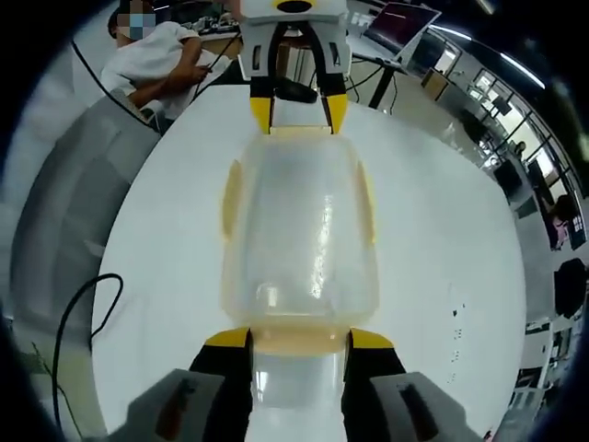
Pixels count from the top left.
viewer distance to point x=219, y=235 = 9 inches
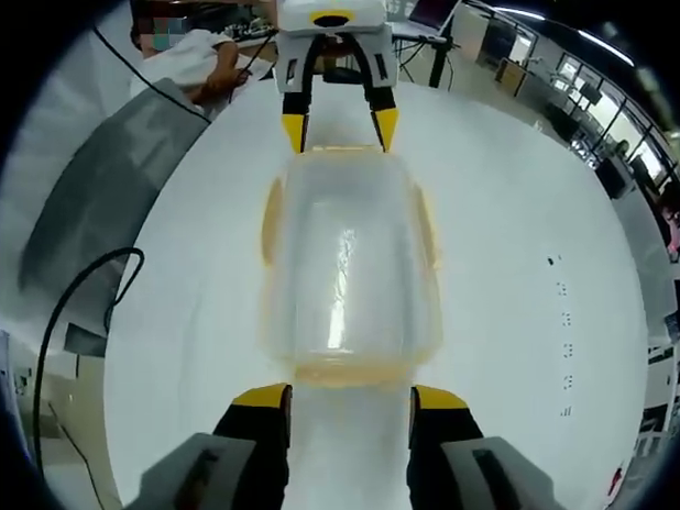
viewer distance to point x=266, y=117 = 14 inches
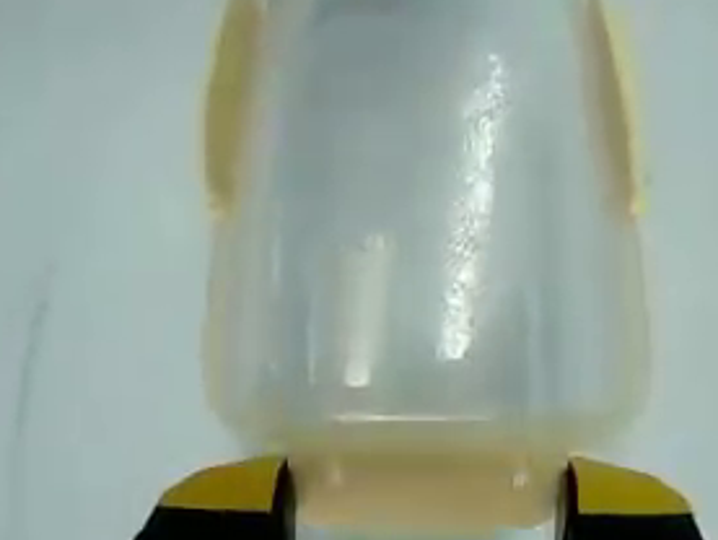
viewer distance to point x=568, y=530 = 3 inches
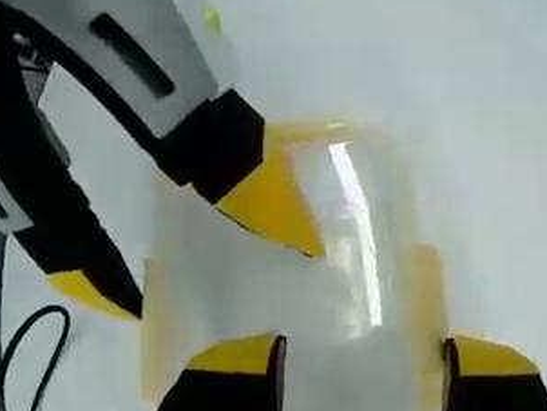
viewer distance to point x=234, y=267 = 9 inches
